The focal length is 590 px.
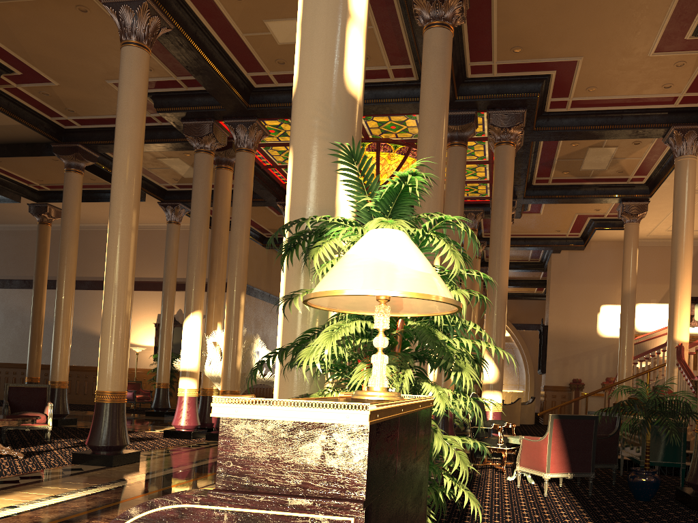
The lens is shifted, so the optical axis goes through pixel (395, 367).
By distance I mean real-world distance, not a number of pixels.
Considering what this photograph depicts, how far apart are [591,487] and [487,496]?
4.00ft

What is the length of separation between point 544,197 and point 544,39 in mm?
6332

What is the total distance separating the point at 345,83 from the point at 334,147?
32cm

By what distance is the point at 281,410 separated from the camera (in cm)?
88

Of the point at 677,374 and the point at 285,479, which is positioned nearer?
the point at 285,479

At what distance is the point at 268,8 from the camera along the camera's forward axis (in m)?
8.07

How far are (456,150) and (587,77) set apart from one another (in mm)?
2333

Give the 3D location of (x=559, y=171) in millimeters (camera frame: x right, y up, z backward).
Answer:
(3687, 4490, -13583)

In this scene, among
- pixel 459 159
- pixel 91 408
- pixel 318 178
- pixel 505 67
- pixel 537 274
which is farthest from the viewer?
pixel 537 274

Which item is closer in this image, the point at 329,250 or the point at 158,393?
the point at 329,250

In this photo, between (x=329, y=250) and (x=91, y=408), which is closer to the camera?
(x=329, y=250)

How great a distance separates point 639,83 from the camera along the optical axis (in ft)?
31.5

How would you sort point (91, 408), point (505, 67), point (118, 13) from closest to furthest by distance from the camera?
point (118, 13) < point (505, 67) < point (91, 408)

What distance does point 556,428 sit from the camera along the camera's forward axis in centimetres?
645

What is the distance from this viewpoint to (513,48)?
8.74m

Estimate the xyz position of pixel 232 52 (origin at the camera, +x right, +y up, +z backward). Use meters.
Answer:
(-2.59, 4.89, -9.19)

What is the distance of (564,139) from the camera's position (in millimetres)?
11125

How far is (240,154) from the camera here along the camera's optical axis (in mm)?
10926

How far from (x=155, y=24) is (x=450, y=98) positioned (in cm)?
452

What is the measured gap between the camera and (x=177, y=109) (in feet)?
35.0

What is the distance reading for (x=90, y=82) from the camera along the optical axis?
10.4 metres

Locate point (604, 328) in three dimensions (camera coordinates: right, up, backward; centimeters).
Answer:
(706, 130, -2005)

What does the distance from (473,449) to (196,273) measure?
245 inches
